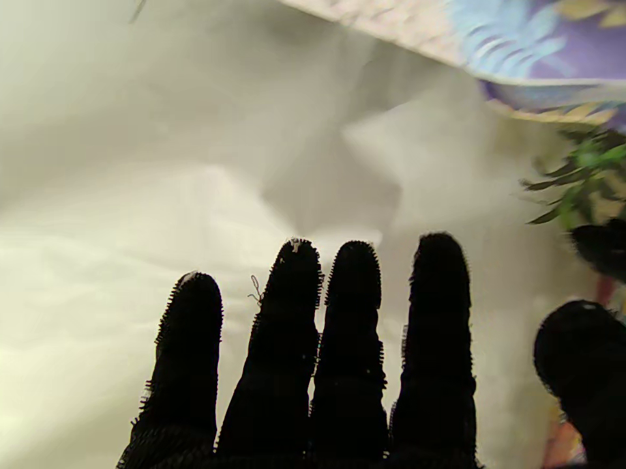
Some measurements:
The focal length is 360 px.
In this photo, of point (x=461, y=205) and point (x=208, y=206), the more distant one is point (x=461, y=205).
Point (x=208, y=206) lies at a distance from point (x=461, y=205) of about 56.7 centimetres.
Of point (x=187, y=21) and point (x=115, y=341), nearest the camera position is point (x=187, y=21).
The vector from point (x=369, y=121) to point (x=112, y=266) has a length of 54.2 centimetres.
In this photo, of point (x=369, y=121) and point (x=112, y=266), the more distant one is point (x=369, y=121).
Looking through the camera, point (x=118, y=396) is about 69.5 centimetres away.
